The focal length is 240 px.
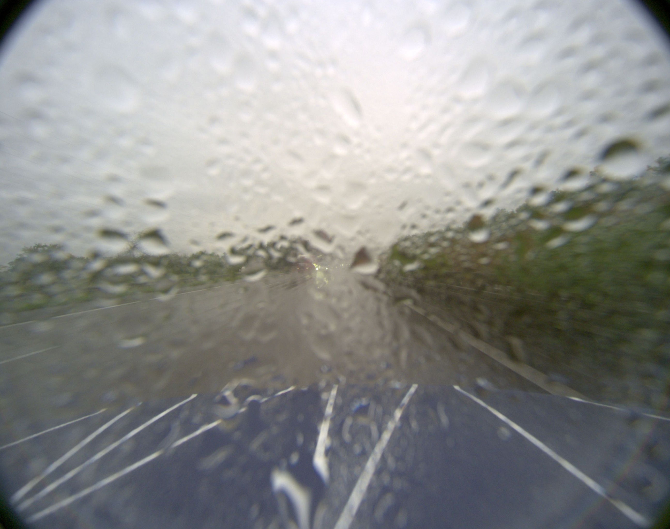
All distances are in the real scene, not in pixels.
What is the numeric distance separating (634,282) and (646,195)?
3553cm

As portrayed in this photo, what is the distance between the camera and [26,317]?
9.44 m

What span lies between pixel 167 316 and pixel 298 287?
366 inches

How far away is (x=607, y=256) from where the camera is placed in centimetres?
307

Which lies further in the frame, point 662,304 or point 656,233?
point 656,233

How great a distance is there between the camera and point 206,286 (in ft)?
70.3

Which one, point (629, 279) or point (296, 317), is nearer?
point (629, 279)

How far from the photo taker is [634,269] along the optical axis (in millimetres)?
2700

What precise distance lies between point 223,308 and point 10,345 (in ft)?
16.7

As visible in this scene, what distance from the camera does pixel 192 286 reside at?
21.4 metres

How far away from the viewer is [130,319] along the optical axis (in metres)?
7.94

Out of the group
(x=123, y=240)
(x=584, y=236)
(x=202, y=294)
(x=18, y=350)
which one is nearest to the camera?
(x=584, y=236)

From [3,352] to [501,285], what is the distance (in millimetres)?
10553

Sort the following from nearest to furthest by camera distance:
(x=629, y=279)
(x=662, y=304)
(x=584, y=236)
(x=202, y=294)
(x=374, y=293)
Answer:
(x=662, y=304) → (x=629, y=279) → (x=584, y=236) → (x=374, y=293) → (x=202, y=294)

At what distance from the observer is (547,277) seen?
3.77 meters

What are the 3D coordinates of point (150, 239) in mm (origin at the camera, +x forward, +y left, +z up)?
(36522, 28809, 4366)

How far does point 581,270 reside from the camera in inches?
129

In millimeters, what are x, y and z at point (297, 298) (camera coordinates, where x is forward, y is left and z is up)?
(11796, 1971, -1561)

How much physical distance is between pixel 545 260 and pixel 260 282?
23298 mm

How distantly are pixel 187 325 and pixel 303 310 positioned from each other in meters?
3.34

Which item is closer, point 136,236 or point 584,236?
point 584,236

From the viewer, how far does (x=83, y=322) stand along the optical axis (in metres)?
7.86

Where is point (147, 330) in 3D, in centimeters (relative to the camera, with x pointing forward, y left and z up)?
(634, 508, -171)
